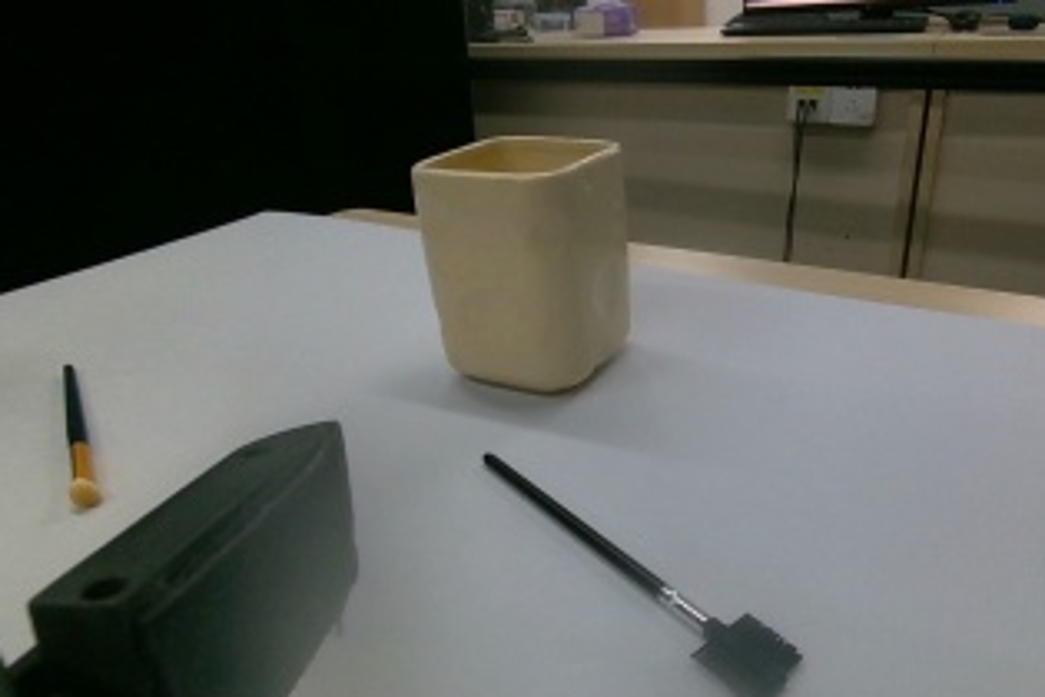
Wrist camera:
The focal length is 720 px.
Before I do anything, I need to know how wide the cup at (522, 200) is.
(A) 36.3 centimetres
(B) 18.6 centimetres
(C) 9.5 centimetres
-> (C) 9.5 centimetres
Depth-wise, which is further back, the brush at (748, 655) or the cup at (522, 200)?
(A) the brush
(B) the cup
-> (B) the cup
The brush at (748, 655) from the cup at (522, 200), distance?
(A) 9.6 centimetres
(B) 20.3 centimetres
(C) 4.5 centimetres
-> (B) 20.3 centimetres
